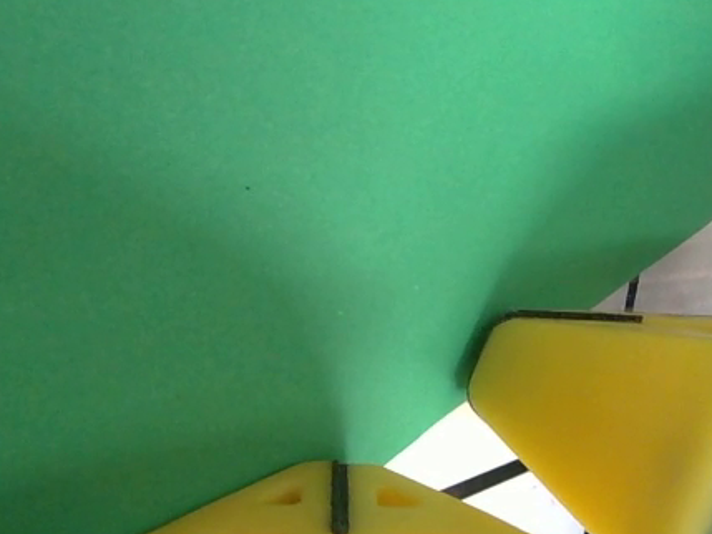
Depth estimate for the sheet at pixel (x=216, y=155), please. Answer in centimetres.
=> Estimated at 7.2 centimetres.
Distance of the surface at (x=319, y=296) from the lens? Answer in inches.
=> Depth: 3.4 inches.
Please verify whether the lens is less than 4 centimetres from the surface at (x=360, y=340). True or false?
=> false
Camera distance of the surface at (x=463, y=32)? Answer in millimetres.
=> Around 92 millimetres.
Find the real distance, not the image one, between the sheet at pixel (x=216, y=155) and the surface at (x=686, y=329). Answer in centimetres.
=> Just about 6.8 centimetres.
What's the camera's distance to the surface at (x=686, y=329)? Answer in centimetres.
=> Roughly 9.2 centimetres from the viewpoint.
